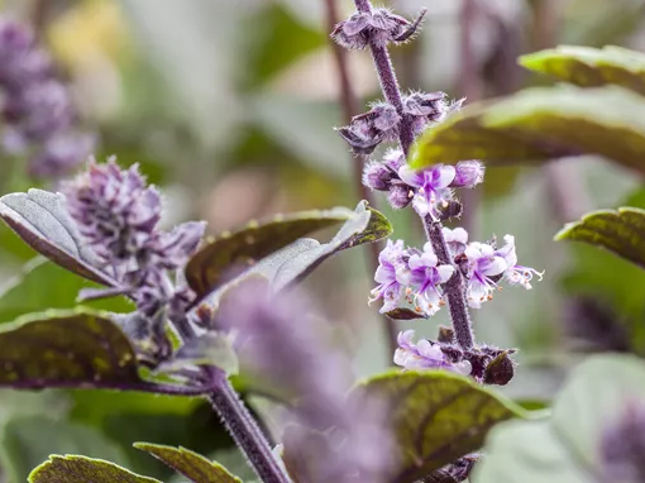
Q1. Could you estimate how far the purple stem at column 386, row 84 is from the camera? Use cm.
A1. approx. 32.3 cm

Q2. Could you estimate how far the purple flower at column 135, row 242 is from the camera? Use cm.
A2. approx. 29.2 cm

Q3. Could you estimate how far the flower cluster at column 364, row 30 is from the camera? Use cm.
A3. approx. 32.3 cm

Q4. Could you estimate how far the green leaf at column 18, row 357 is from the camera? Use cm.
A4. approx. 30.1 cm

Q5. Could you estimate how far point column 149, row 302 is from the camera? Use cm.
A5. approx. 30.0 cm

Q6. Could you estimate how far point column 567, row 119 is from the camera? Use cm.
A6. approx. 28.2 cm

